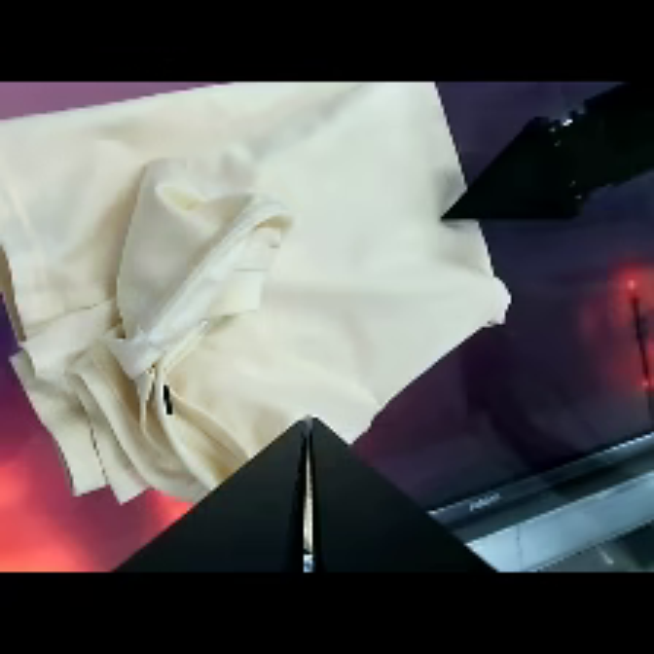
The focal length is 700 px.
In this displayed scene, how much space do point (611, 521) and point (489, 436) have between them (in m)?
0.137

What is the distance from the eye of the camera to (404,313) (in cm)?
48.1

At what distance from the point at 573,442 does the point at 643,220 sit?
7.70 inches

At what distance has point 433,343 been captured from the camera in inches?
19.37

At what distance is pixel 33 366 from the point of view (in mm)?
385

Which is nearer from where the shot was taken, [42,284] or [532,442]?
[42,284]

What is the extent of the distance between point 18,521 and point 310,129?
0.968ft

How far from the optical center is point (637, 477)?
580 mm

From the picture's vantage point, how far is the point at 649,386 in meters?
0.595

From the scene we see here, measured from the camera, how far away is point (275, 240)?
44.1 centimetres

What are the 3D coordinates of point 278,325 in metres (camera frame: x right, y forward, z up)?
(-0.016, 0.447, 0.008)

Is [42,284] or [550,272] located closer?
[42,284]

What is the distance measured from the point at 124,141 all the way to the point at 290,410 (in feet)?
0.624

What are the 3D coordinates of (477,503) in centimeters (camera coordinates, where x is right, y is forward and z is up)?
(13.0, 52.6, -12.4)

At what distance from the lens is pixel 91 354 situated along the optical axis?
39.9 centimetres

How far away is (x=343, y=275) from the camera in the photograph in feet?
1.516

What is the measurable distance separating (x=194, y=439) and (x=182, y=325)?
7.1 cm

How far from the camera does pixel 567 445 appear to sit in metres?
0.562

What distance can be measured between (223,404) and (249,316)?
0.186 ft

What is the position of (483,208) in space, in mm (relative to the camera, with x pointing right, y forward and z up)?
(126, 494, 91)
